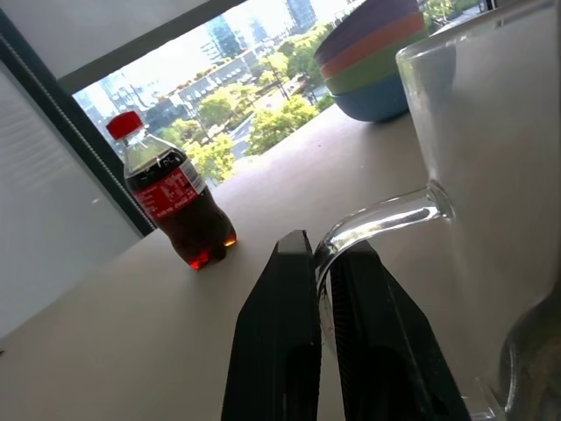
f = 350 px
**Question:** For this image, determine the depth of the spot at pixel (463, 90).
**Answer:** 11.0 centimeters.

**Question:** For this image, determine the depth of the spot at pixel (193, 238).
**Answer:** 32.5 centimeters.

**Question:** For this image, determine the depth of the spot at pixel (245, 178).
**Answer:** 51.0 centimeters.

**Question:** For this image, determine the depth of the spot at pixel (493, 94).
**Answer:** 10.3 centimeters.

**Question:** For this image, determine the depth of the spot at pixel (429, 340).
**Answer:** 6.1 centimeters.

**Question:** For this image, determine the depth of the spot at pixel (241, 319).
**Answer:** 6.6 centimeters.

